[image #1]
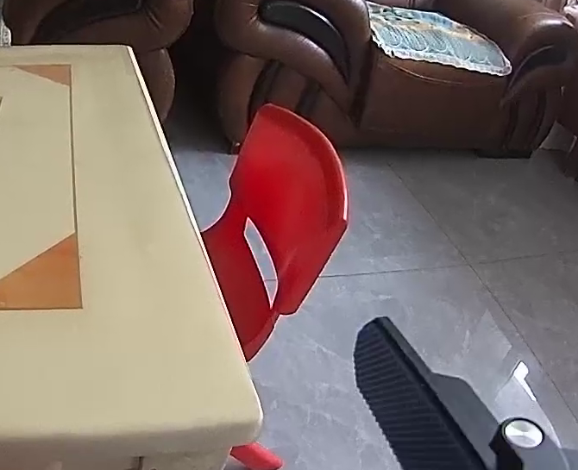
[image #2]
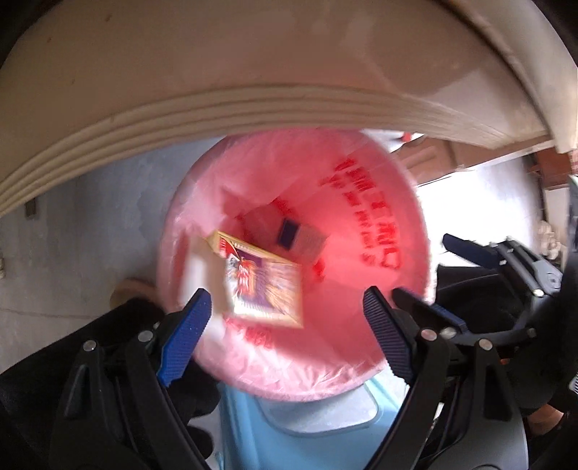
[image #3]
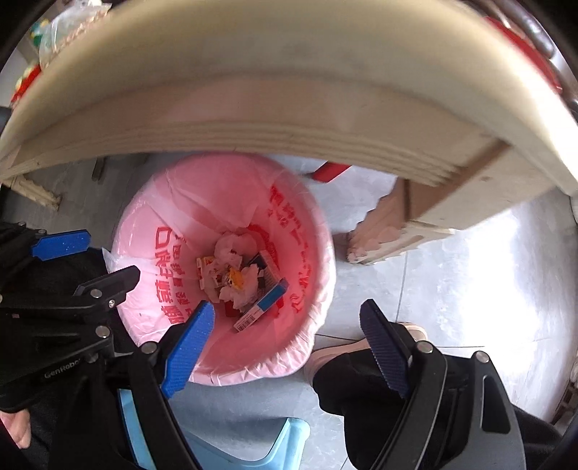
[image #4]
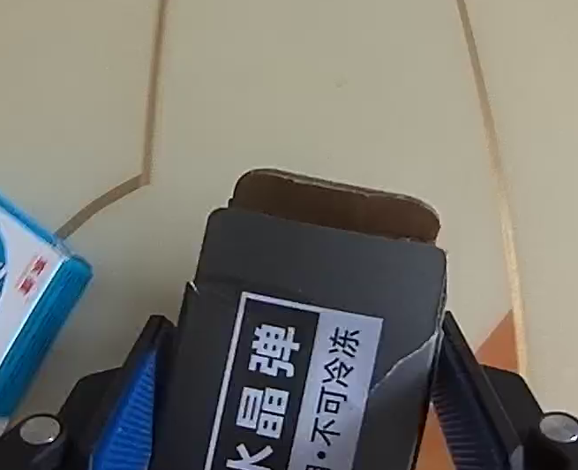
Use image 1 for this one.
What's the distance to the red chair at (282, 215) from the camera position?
Roughly 67.8cm from the viewpoint.
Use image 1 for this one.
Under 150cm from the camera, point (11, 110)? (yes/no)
Yes.
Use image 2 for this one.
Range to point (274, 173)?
About 23.6cm from the camera.
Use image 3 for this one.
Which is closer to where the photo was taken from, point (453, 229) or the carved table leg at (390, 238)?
point (453, 229)
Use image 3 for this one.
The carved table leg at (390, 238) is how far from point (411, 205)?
approx 6.8cm
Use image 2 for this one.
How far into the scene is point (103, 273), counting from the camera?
I'd estimate 33.7cm.
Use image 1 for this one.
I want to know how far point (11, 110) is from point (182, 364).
Looks like 46.2cm.
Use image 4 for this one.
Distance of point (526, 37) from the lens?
That's 15.5cm.
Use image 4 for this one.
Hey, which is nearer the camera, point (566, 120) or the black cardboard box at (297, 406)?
That would be the black cardboard box at (297, 406).
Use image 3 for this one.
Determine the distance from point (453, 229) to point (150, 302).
Best guess: 37.2cm.
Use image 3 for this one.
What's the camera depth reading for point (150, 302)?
About 25.0cm.
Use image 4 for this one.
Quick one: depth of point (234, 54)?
Point (234, 54) sits about 16.1cm away.
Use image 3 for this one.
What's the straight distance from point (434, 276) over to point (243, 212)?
About 46.3cm.
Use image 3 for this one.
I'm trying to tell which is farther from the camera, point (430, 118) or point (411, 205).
It would be point (411, 205).
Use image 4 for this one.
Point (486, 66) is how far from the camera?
About 15.3cm from the camera.
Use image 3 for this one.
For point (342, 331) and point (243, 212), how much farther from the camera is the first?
Close to 9.2cm.
